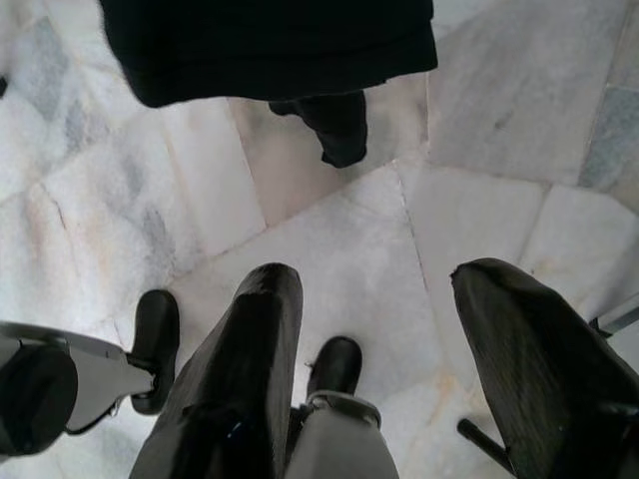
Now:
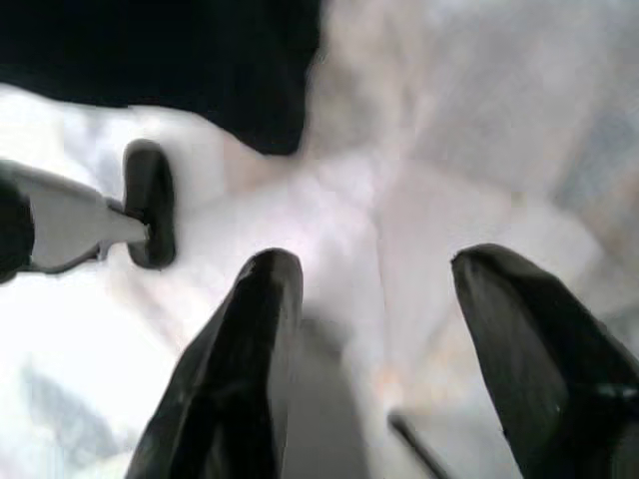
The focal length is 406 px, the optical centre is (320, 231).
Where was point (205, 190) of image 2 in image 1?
[245, 227]
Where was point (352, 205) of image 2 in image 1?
[386, 219]
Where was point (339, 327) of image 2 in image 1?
[393, 340]
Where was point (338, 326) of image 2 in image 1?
[391, 339]
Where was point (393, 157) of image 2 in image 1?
[417, 168]
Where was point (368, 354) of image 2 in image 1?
[426, 363]
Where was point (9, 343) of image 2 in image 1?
hidden
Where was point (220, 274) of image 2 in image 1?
hidden
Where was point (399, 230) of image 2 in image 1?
[435, 235]
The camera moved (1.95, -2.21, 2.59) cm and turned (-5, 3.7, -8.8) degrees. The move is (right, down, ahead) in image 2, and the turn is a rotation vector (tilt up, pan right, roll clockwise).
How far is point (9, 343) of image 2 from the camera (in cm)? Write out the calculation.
In image 1: hidden, so can't triangulate
Estimated depth ≈ 64.6 cm
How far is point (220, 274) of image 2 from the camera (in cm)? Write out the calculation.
In image 1: hidden, so can't triangulate
Estimated depth ≈ 63.1 cm
